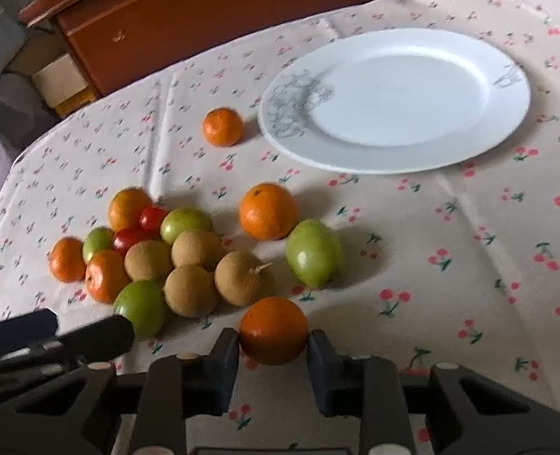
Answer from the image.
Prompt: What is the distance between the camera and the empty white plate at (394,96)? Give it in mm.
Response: 280 millimetres

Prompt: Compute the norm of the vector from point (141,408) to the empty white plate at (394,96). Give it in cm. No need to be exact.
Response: 27 centimetres

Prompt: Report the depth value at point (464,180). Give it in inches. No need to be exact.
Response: 8 inches

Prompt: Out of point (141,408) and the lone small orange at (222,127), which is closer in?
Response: point (141,408)

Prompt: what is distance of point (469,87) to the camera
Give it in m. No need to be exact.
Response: 0.26 metres

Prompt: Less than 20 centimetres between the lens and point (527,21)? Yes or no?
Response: no

